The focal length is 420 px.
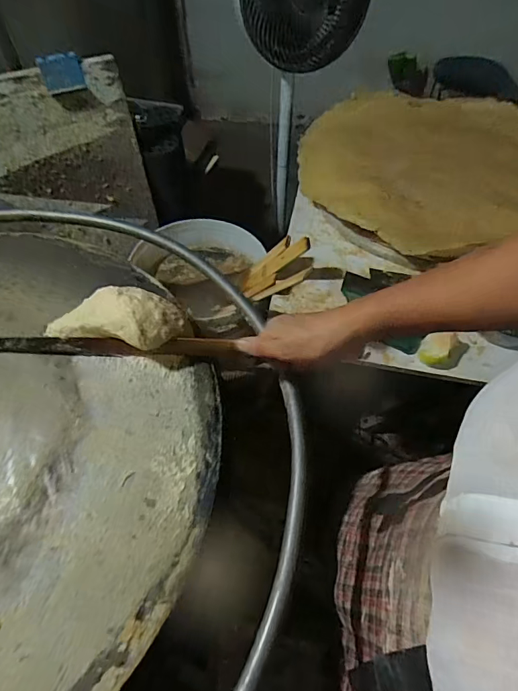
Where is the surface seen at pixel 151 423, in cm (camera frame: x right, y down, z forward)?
(-11.8, 8.5, 46.2)

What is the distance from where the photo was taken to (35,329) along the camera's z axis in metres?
0.531

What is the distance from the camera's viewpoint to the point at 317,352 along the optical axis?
0.428 meters

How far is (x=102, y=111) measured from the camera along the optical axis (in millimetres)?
822

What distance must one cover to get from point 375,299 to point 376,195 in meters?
0.572

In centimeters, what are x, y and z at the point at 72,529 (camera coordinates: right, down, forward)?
(-17.7, 17.5, 40.1)

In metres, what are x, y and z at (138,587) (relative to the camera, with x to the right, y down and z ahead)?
(-0.108, 0.217, 0.376)

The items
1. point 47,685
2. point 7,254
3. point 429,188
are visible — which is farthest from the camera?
point 429,188

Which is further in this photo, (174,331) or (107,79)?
(107,79)

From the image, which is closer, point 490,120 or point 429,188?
point 429,188

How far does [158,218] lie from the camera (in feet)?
3.316

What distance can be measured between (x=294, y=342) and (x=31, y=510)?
0.306 meters

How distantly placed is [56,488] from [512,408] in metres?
0.407

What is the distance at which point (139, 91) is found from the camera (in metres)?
2.308

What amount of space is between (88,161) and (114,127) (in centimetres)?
8.7

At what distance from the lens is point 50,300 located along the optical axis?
55.4 centimetres

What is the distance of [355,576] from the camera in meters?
0.498

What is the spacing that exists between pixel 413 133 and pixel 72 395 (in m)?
1.037

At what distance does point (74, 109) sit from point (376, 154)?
66.8cm

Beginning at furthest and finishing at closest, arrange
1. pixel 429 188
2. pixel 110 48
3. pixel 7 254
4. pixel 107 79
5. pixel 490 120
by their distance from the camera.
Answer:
1. pixel 110 48
2. pixel 490 120
3. pixel 429 188
4. pixel 107 79
5. pixel 7 254

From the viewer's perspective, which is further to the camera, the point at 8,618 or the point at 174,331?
the point at 174,331

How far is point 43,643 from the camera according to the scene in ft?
1.151

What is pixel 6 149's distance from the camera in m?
0.797
